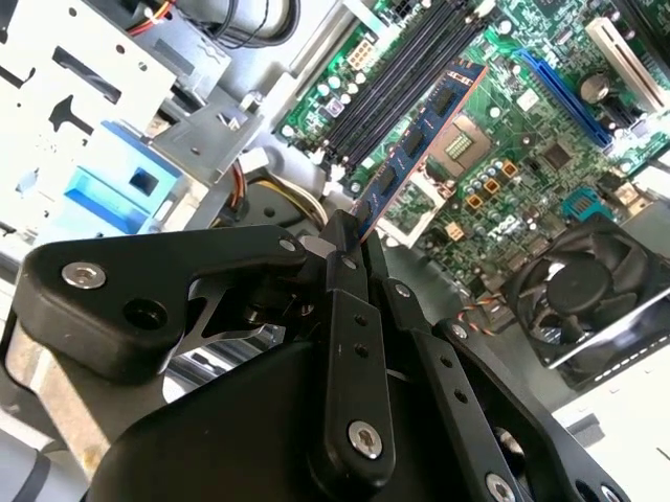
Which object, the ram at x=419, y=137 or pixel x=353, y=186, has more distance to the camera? Pixel x=353, y=186.
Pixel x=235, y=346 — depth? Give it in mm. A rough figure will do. 251 millimetres.
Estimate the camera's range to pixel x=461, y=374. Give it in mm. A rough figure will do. 89 millimetres.
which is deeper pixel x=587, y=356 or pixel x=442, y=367 Pixel x=587, y=356.
